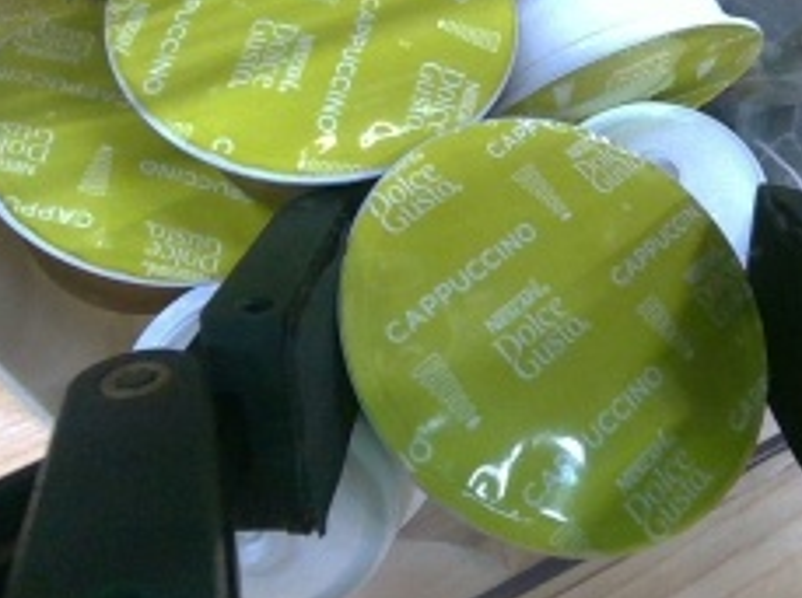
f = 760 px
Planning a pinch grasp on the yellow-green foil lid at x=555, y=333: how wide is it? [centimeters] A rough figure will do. 4 cm
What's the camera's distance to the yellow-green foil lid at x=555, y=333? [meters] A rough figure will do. 0.08 m
